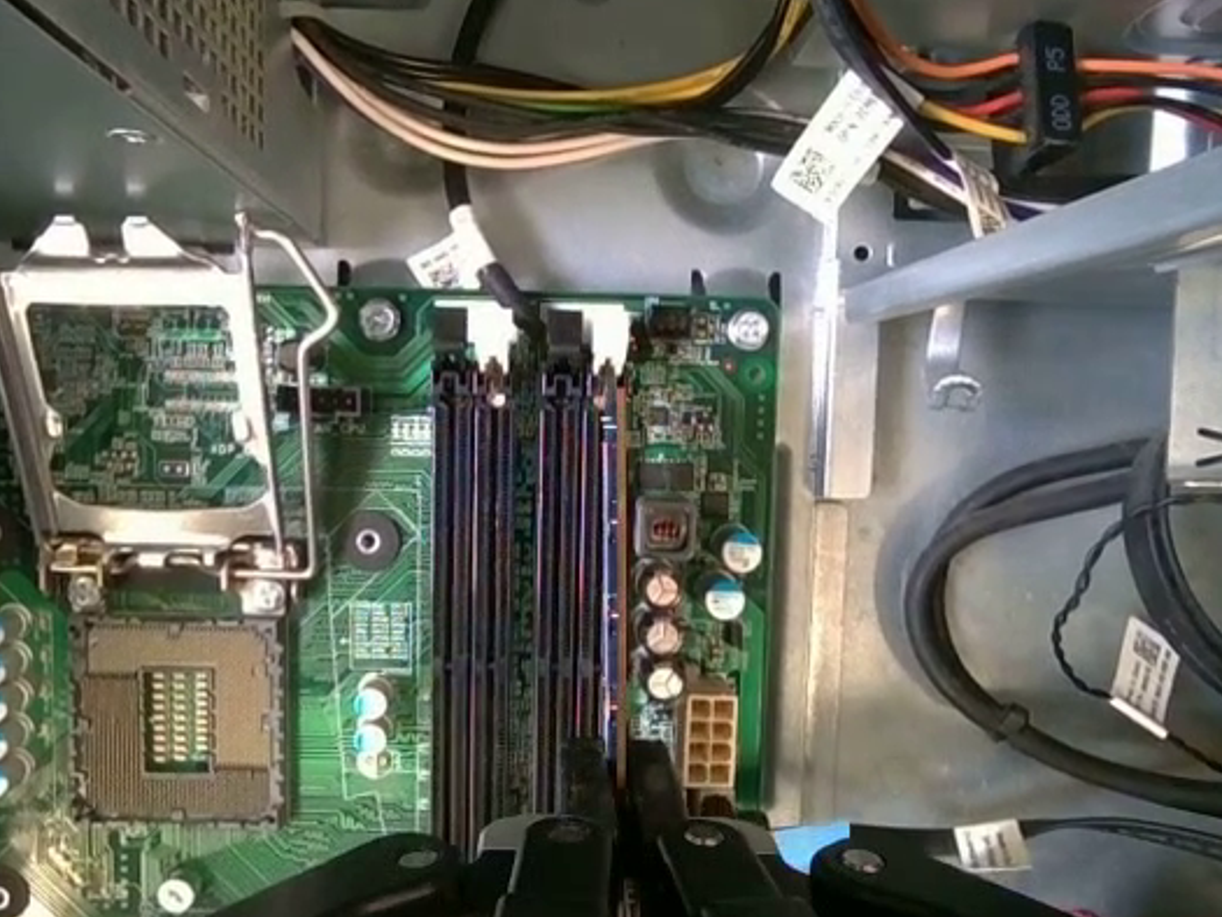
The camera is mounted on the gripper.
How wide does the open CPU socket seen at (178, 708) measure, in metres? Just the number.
0.040
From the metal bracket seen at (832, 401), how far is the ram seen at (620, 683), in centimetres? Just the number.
7.1
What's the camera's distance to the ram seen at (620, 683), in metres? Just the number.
0.173
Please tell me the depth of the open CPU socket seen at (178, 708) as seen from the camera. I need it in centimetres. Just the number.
18.2
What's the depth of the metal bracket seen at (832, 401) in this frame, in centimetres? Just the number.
18.7
